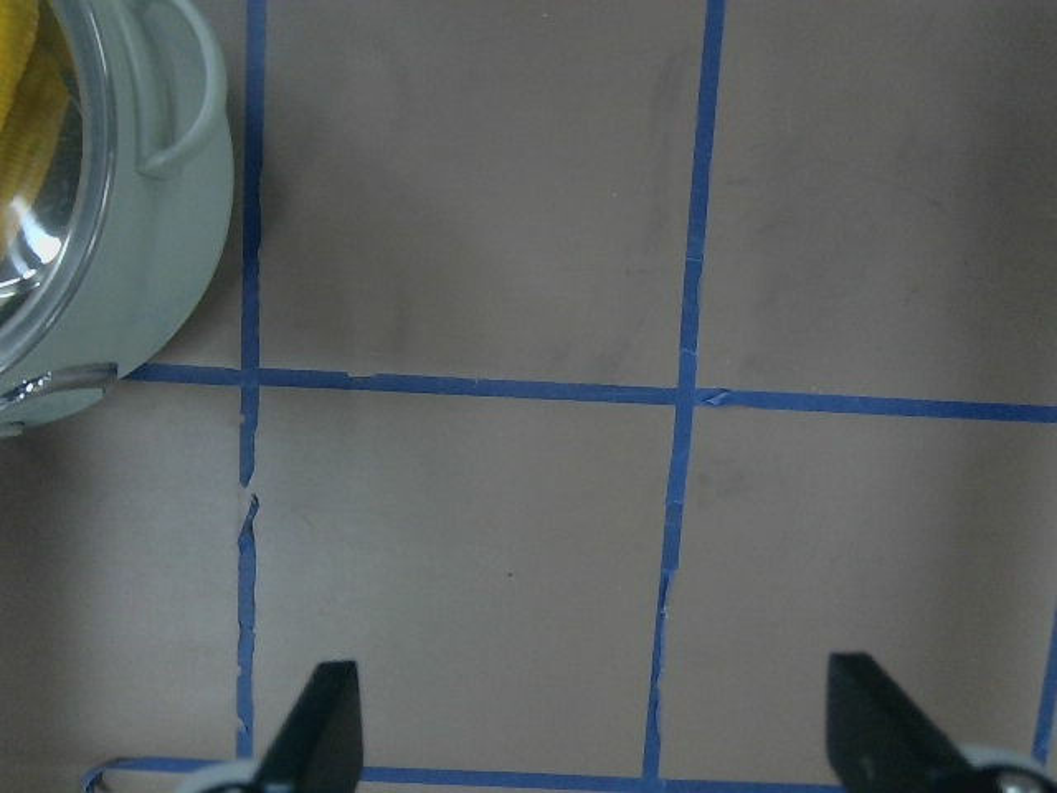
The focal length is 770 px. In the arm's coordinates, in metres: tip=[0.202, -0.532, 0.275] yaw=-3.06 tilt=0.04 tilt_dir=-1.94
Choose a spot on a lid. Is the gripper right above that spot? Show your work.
Lid: at (56, 108)
Spot straight below the gripper: (548, 468)
Gap right in the image ≈ -0.237 m
Gap up in the image ≈ 0.191 m
Image right, in the arm's axes = (cos(yaw), sin(yaw)) = (cos(-3.06), sin(-3.06)) = (-0.997, -0.082)
Image up, in the arm's axes = (-sin(yaw), cos(yaw)) = (0.082, -0.997)
Move = gap right · image right + gap up · image up = -0.237 · (-0.997, -0.082) + 0.191 · (0.082, -0.997) = (0.252, -0.171) m
New position = tip + move = (0.202, -0.532) + (0.252, -0.171) = (0.454, -0.703) m
Length of the move = √(0.252² + (-0.171)²) = 0.305 m
Lined up (within 0.02 m)? 0.305 ≥ 0.02, so no
